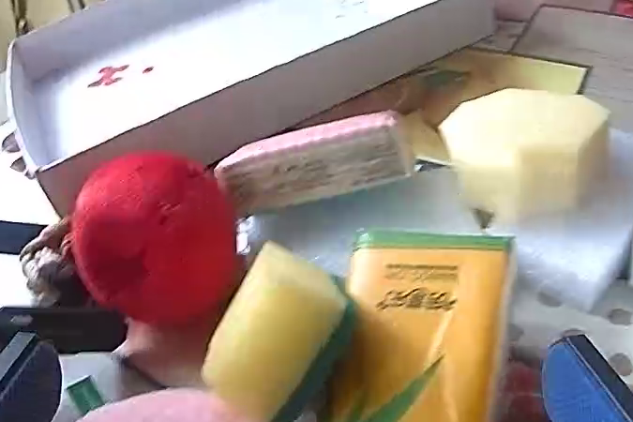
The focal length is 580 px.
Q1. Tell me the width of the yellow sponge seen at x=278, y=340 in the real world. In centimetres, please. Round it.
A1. 3 cm or so.

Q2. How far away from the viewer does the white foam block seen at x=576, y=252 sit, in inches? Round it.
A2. About 7 in from the camera.

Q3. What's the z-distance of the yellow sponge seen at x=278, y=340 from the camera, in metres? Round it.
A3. The camera is 0.14 m from the yellow sponge seen at x=278, y=340.

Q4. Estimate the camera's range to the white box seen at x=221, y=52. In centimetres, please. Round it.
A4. Around 42 cm.

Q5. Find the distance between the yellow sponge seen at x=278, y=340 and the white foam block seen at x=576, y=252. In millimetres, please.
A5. 114 mm

